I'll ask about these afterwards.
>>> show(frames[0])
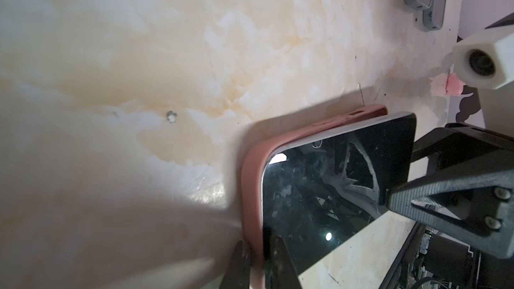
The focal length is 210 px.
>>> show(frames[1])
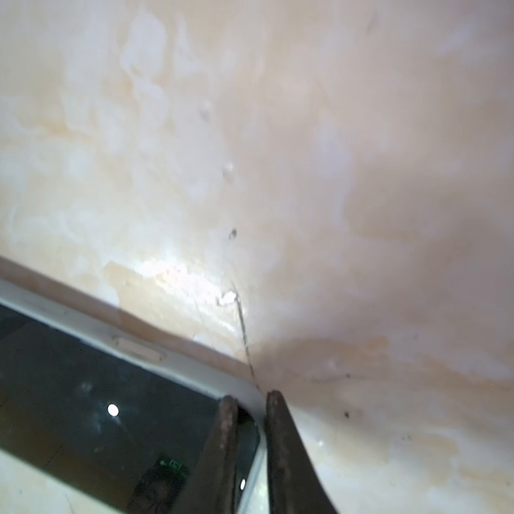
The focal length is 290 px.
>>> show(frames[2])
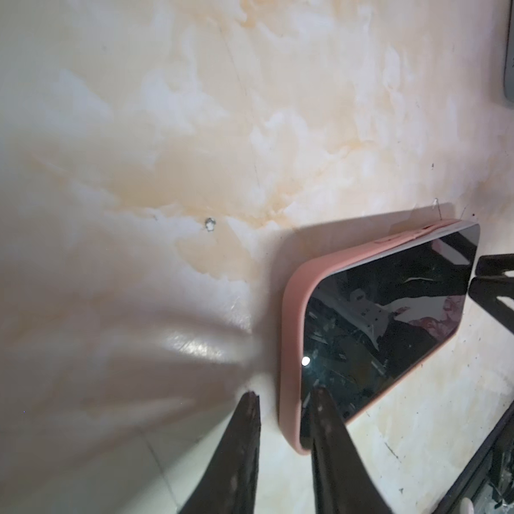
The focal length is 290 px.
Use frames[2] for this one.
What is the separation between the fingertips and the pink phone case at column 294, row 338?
2.2 cm

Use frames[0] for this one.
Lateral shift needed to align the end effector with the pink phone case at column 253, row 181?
0.1 cm left

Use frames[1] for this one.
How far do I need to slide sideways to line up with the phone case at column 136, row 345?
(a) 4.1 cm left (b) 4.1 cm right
(a)

